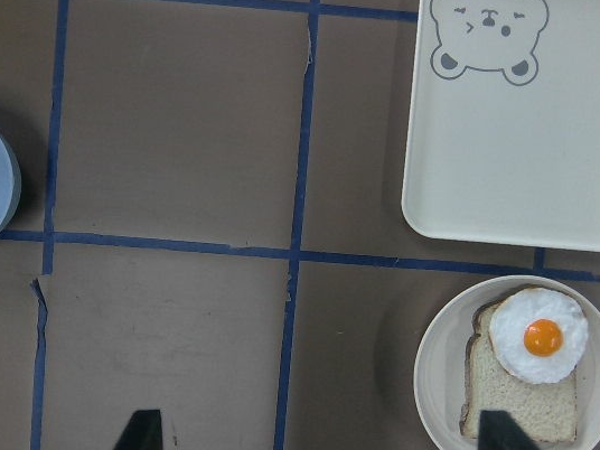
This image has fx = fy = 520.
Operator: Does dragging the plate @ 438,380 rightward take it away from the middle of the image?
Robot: Yes.
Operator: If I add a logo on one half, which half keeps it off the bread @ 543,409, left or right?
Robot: Left.
